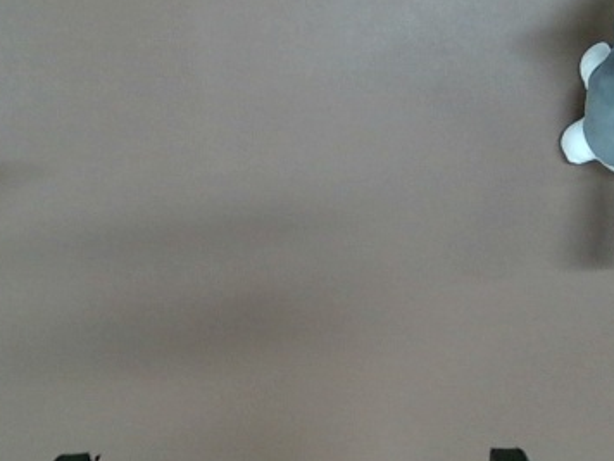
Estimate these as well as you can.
Can you tell how far the point at column 250, row 26 is from the camera? Answer: 61.2 cm
Please give distance of the point at column 135, row 221 from the point at column 330, row 9. Answer: 27.4 cm
Let me know whether the point at column 330, row 9 is farther from the camera than 80 cm. Reply YES or NO. Answer: NO
the depth at the point at column 578, row 385? Answer: 66.7 cm
how far is it the point at column 578, row 385 to the point at column 140, row 232 Answer: 46.4 cm
how far between the point at column 250, row 26 and the point at column 242, row 85 Answer: 5.4 cm
depth of the point at column 140, row 232 Answer: 65.7 cm
In this picture, how far from the camera is the point at column 242, row 85? Answer: 62.3 cm
